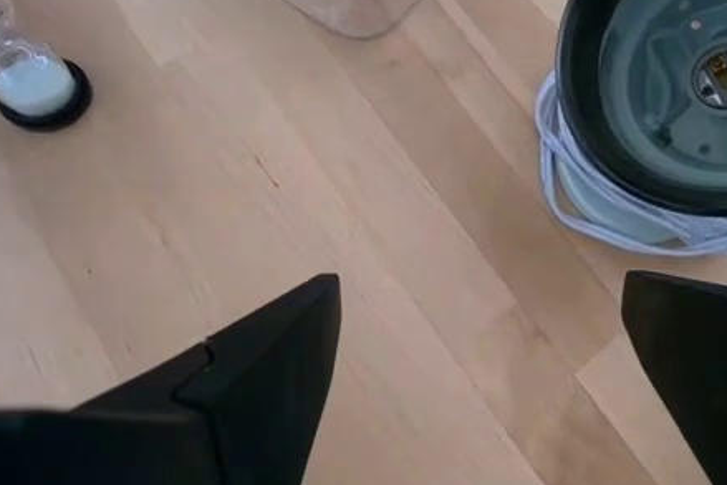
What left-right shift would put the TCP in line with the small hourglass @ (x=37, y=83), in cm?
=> 22.5 cm to the left.
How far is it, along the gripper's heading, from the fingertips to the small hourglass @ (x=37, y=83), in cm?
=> 19.1 cm.
